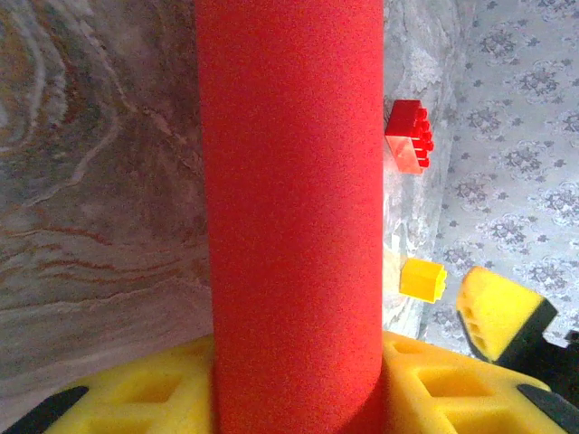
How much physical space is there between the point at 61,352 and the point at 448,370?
0.305 ft

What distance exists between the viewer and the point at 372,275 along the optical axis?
0.063 meters

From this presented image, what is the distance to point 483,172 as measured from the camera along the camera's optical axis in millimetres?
566

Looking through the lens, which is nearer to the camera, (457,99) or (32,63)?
(32,63)

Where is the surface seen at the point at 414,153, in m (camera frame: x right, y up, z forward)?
(0.094, 0.050, 0.276)

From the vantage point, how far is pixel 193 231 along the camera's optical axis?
122mm

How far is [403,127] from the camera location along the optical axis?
26.1 cm

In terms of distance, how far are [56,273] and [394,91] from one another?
0.252 meters

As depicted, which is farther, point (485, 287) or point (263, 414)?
point (485, 287)

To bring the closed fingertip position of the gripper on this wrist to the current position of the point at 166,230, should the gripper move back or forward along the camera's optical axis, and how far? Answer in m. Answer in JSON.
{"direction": "forward", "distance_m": 0.019}

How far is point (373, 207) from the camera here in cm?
6.2

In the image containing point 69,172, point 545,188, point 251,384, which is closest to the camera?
point 251,384

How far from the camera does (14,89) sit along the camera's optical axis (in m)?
0.072

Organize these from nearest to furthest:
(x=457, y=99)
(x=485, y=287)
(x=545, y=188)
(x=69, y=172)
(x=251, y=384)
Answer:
(x=251, y=384), (x=69, y=172), (x=485, y=287), (x=457, y=99), (x=545, y=188)

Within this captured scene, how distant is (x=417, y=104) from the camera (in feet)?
0.861

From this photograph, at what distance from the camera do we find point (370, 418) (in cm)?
6.8

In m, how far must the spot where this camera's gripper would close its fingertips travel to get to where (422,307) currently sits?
0.519

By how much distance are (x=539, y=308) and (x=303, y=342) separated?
0.256 meters

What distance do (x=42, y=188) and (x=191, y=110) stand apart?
0.048 metres

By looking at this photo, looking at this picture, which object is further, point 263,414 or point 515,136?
point 515,136

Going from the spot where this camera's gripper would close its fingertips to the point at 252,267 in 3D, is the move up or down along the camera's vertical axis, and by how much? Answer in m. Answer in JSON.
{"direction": "up", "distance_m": 0.027}

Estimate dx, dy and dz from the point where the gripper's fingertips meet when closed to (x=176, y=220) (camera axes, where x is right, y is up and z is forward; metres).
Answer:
(-0.039, 0.034, 0.022)

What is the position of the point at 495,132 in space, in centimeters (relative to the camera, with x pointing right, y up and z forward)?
(31.4, 13.3, 54.9)

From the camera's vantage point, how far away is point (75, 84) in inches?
3.23

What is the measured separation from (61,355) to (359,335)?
0.079 metres

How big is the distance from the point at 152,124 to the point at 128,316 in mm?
57

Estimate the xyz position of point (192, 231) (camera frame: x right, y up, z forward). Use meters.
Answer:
(-0.035, -0.005, 0.122)
